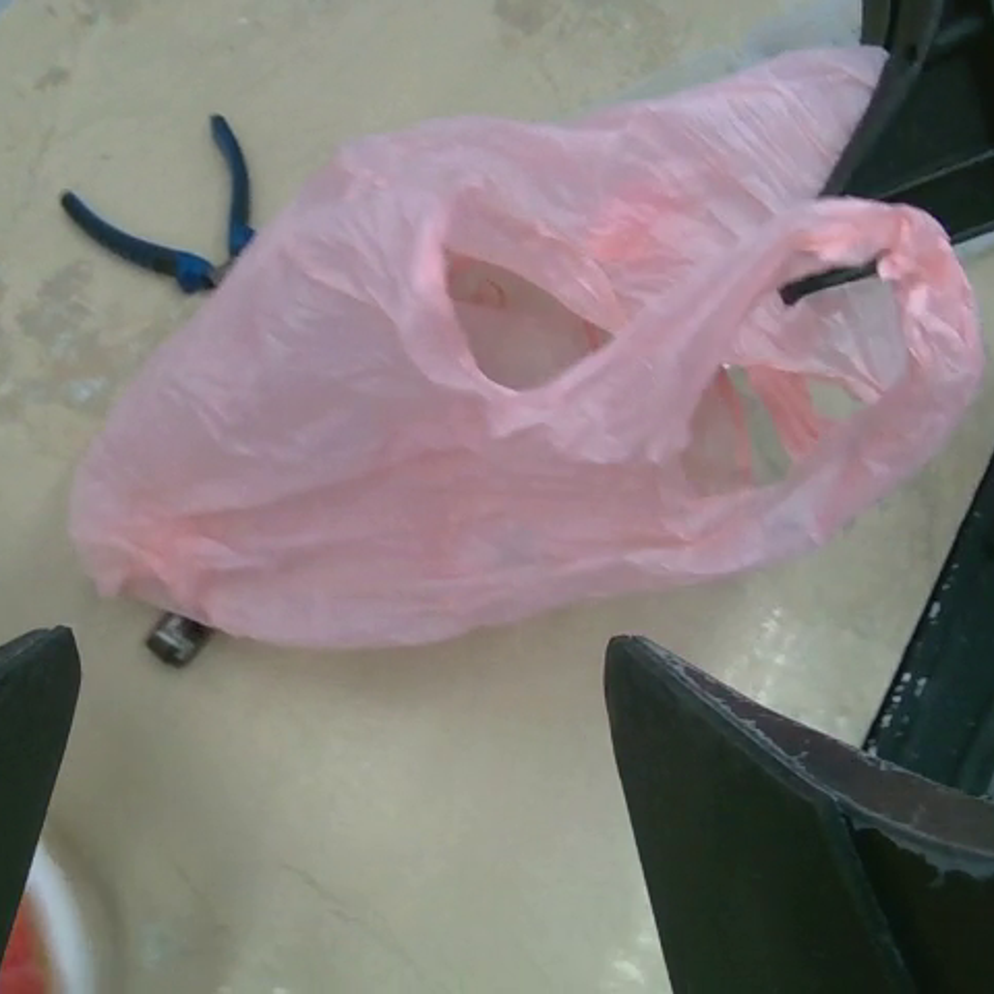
Relative to my fingers, the small dark metal cylinder at 177,638 is on my left.
The small dark metal cylinder at 177,638 lies ahead of the gripper tips, along the gripper axis, by 16 centimetres.
